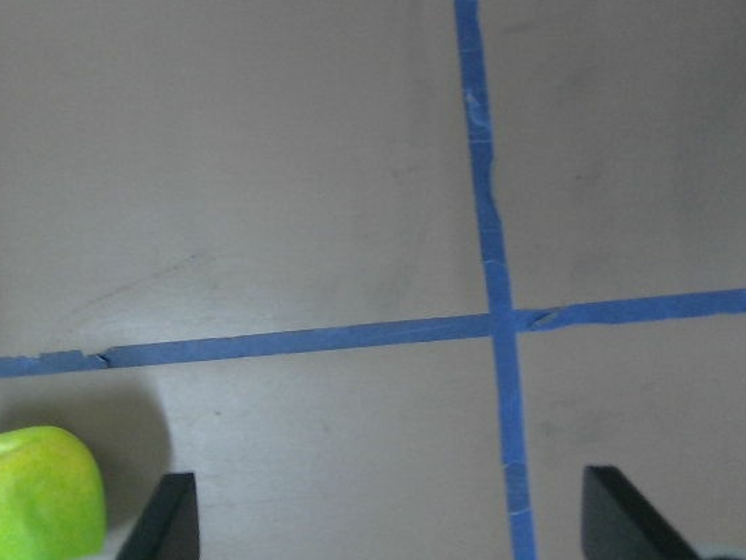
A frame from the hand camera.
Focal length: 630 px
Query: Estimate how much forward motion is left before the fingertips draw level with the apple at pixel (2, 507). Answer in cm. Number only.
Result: 7
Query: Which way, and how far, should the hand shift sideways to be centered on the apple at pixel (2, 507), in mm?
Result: 137 to the left
